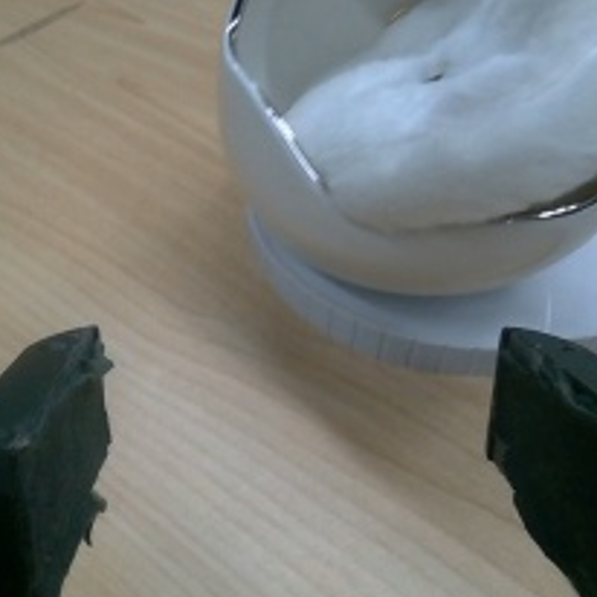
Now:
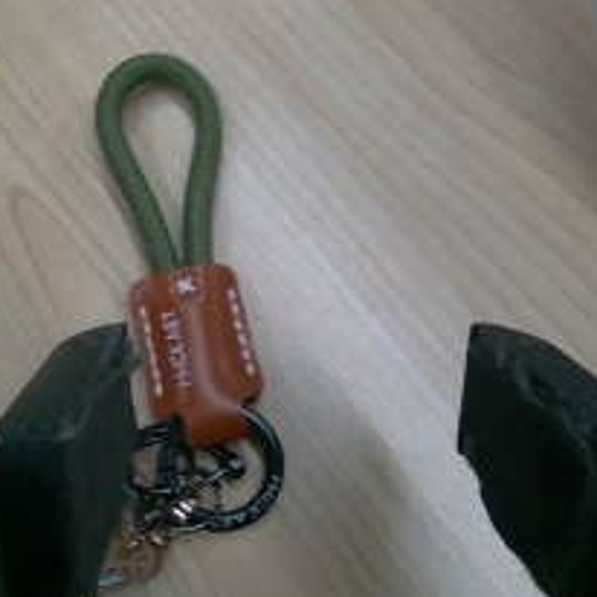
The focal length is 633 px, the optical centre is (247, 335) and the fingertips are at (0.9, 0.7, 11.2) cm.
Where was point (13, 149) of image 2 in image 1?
out of view
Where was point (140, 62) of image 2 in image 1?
out of view
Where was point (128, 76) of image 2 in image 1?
out of view
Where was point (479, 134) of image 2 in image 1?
[180, 362]
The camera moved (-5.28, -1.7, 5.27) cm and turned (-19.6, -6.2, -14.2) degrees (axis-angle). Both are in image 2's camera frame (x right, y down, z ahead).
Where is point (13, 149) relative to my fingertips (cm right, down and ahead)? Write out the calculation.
Same point in image 1: out of view, so can't triangulate
Estimated depth ≈ 16.7 cm
Right of the camera = (x − centre x) × depth / focal length = (13 − 247) × 16.7 / 633 = -6.2 cm
Down from the camera = (y − centre y) × depth / focal length = (149 − 335) × 16.7 / 633 = -4.9 cm
Offset = (right, down, depth) − fingertips = (-6.2, -4.9, 16.7) − (0.9, 0.7, 11.2) = (-7.1, -5.6, 5.5) cm
Between the fingers? no
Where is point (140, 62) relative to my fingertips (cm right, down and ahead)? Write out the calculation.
Same point in image 1: out of view, so can't triangulate
Estimated depth ≈ 16.6 cm
Right of the camera = (x − centre x) × depth / focal length = (140 − 247) × 16.6 / 633 = -2.8 cm
Down from the camera = (y − centre y) × depth / focal length = (62 − 335) × 16.6 / 633 = -7.2 cm
Offset = (right, down, depth) − fingertips = (-2.8, -7.2, 16.6) − (0.9, 0.7, 11.2) = (-3.7, -7.9, 5.4) cm
Between the fingers? no
